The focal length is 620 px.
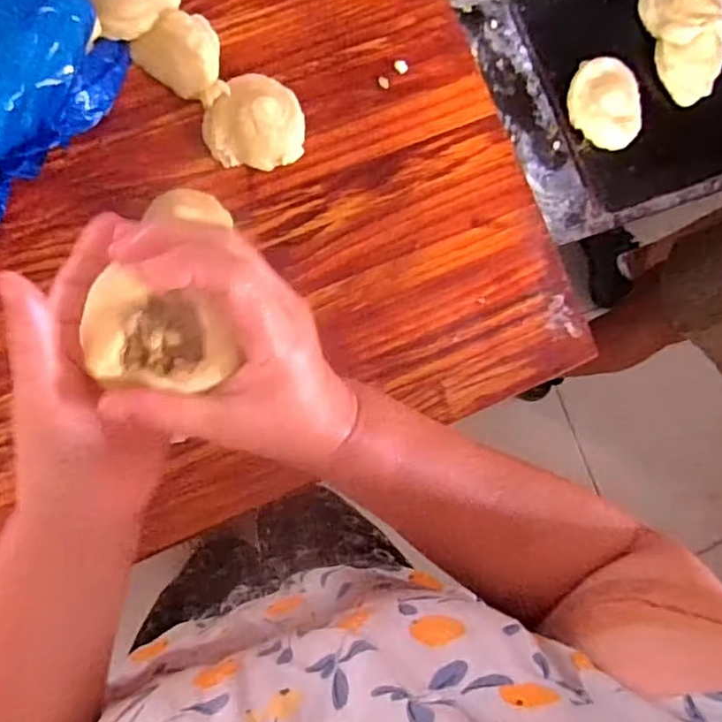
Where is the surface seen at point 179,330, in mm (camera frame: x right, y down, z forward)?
(-84, -14, 276)

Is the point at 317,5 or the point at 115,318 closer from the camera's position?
the point at 115,318

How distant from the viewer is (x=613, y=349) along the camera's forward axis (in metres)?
1.090

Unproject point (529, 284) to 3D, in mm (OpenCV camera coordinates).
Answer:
(153, -71, 611)

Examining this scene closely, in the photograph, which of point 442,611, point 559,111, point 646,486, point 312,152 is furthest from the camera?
point 646,486

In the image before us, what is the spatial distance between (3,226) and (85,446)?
32.7 cm

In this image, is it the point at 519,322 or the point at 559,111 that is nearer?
the point at 519,322

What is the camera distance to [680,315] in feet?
3.196

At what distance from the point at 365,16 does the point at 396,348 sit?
317 mm

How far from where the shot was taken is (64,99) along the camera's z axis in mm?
484

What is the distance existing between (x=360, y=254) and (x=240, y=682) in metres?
0.392

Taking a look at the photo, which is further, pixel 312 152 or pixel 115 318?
pixel 312 152

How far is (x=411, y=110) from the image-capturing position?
0.594m

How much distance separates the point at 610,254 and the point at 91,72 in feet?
3.915

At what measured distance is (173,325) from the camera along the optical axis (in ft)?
0.899

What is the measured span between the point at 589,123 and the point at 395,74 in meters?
0.210

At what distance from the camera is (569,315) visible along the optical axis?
617mm

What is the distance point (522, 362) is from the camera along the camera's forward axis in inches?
23.67

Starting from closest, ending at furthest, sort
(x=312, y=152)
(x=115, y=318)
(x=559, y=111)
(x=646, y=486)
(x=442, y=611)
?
(x=115, y=318), (x=442, y=611), (x=312, y=152), (x=559, y=111), (x=646, y=486)

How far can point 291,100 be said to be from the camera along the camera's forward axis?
546mm

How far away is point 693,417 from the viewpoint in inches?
59.99

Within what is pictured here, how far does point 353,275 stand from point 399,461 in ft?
0.905

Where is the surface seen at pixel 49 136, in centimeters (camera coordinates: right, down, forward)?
(-26.6, -19.1, 50.1)
